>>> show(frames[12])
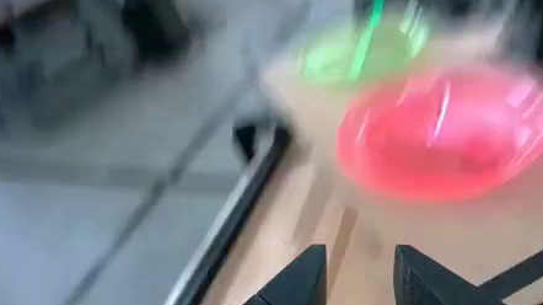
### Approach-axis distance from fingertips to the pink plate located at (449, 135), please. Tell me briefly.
206 millimeters more.

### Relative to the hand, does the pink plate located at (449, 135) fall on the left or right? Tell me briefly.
Right for the pink plate located at (449, 135).

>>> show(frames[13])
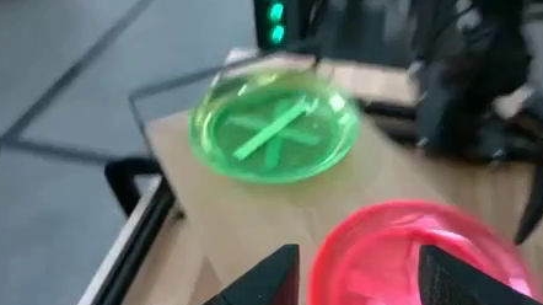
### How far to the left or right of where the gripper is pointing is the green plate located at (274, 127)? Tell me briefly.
62 millimeters left.

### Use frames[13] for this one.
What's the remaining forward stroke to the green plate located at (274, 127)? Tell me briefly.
Looks like 276 millimeters.

